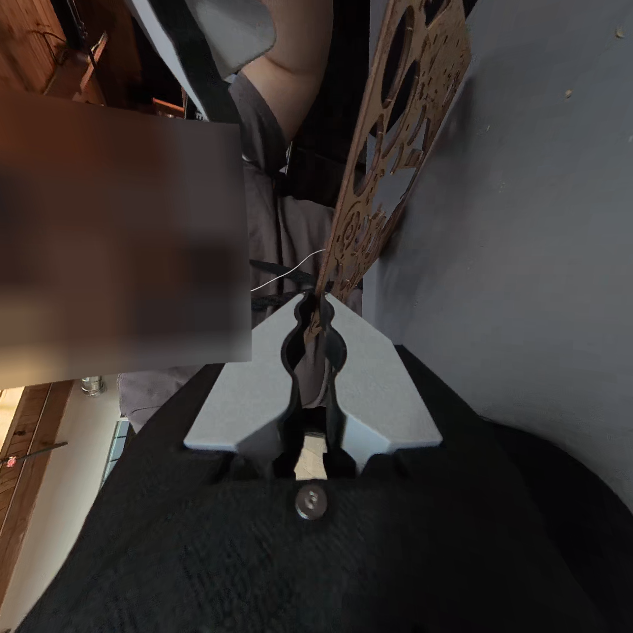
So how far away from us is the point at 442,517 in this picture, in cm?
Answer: approximately 4.8 cm
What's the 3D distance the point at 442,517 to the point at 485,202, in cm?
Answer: approximately 18.9 cm
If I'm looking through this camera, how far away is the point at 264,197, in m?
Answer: approximately 0.379 m
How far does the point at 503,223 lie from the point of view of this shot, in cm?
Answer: approximately 15.9 cm
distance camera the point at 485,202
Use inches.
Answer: approximately 6.8 in
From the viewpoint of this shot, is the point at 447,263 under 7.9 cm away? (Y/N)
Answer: N
